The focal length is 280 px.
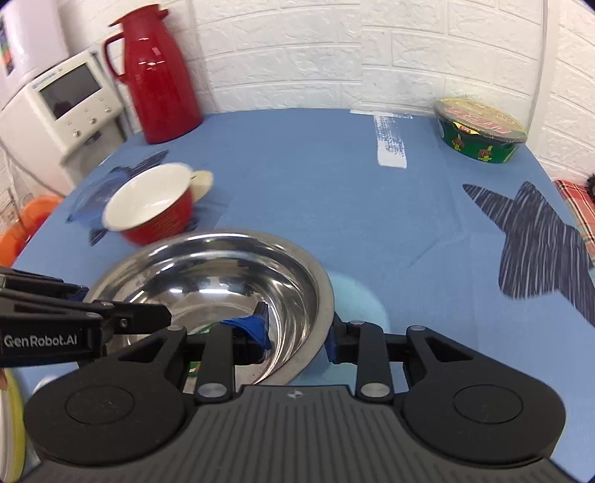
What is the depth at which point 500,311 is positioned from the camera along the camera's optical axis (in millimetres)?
180

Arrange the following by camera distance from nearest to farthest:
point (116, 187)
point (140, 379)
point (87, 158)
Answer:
point (140, 379) → point (116, 187) → point (87, 158)

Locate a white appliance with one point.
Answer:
(60,111)

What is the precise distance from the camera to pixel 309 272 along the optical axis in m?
0.143

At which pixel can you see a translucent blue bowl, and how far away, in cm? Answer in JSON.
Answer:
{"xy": [89, 200], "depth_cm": 35.7}

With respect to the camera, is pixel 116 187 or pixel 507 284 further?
pixel 116 187

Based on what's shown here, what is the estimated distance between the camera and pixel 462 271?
0.696 ft

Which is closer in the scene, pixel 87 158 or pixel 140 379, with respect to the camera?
pixel 140 379

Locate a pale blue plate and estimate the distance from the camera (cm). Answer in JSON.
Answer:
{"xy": [360, 301], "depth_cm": 20.9}

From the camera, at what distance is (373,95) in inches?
17.56

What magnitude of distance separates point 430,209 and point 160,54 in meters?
0.522

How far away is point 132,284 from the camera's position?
148 millimetres

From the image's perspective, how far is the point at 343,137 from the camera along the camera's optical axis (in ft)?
1.295

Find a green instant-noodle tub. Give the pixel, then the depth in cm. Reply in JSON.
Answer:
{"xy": [479, 130], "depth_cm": 29.3}

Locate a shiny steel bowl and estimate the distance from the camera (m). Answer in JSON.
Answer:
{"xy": [222, 268], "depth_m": 0.167}

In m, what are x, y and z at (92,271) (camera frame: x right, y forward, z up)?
(-0.245, 0.264, -0.034)

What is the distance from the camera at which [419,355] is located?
70mm

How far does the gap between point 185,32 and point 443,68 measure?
504 mm

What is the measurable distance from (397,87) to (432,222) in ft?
1.016

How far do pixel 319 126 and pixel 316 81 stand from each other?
113 mm

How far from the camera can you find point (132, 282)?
0.148 metres

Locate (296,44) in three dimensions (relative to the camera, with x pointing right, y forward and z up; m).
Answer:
(-0.002, 0.406, 0.359)

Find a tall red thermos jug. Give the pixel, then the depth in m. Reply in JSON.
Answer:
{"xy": [156, 77], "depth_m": 0.405}
